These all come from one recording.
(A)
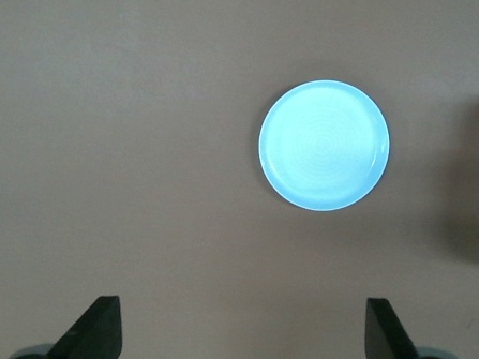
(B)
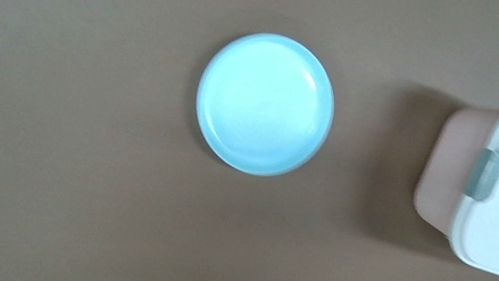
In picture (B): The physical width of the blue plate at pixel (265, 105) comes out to seven inches.
